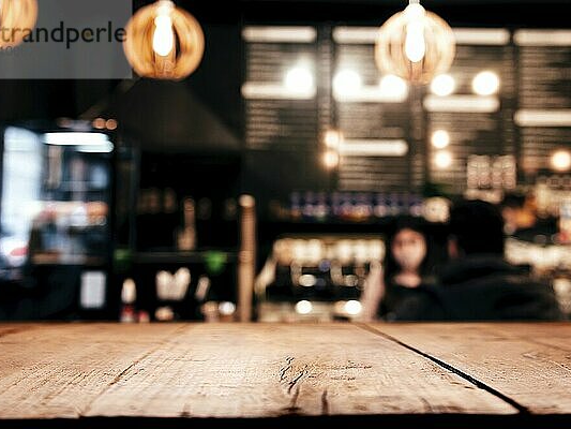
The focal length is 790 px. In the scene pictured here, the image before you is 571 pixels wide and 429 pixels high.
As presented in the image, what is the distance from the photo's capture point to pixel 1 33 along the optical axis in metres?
2.55

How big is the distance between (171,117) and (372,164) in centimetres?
133

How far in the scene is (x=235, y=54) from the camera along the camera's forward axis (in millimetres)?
5093

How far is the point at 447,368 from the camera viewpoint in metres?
0.94

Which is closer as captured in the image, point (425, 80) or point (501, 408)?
point (501, 408)

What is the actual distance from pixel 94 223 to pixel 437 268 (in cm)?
196

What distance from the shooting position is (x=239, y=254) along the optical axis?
14.8 ft

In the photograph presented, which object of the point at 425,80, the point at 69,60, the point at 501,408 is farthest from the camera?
the point at 69,60

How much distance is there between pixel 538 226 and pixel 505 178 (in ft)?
1.30

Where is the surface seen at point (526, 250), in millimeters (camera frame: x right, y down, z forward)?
(1534, 228, 4998)

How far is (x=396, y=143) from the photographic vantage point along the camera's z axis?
5.17 m

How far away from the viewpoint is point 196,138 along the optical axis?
4704 millimetres

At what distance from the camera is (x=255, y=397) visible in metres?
0.74

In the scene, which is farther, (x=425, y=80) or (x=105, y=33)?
(x=105, y=33)

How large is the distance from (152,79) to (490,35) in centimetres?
223

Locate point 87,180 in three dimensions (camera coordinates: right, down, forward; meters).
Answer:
(-1.11, -0.19, 4.40)

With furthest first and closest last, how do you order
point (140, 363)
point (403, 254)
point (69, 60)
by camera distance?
1. point (69, 60)
2. point (403, 254)
3. point (140, 363)

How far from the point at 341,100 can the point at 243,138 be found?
685 mm

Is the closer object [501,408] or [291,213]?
[501,408]

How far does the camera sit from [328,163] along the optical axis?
5142 millimetres

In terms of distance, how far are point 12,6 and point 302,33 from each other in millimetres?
2795

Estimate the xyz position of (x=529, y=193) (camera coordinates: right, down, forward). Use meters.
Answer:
(1.58, -0.13, 5.07)

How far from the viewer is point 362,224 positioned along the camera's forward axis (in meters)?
4.76
